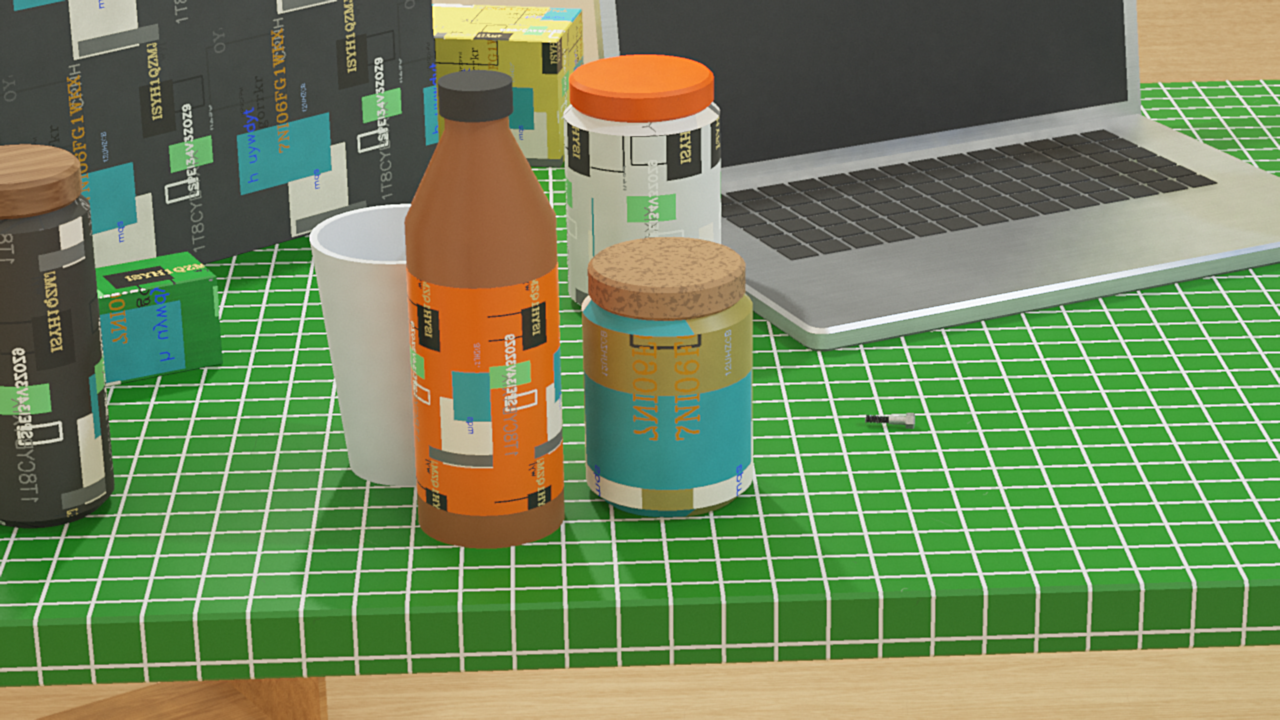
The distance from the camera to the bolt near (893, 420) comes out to 136 centimeters.
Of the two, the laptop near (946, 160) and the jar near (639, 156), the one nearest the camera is the jar.
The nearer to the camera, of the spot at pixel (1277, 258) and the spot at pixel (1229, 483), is the spot at pixel (1229, 483).
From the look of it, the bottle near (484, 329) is 121 centimeters from the camera.
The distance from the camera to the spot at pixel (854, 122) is 168 centimeters.
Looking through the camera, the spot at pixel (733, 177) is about 166 centimeters away.
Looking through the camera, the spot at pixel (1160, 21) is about 521 centimeters away.
